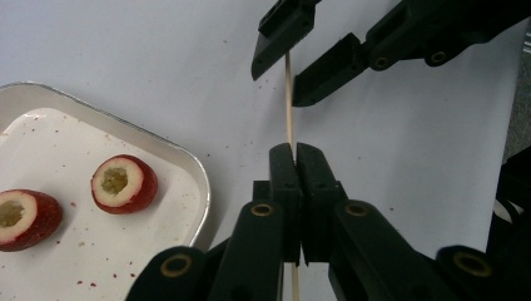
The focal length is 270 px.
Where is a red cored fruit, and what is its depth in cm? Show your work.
Position in the image: (124, 183)
Endpoints: (124, 154), (124, 213)
Apparent span = 213 − 154 = 59 px
Real span ≈ 2.9 cm
Depth = focal length × real span / apparent span = 270 × 2.9 / 59 = 13.3 cm
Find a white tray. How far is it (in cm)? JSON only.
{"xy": [61, 136], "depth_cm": 16.3}
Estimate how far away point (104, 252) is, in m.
0.141
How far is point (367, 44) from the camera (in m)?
0.123
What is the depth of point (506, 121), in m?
0.164
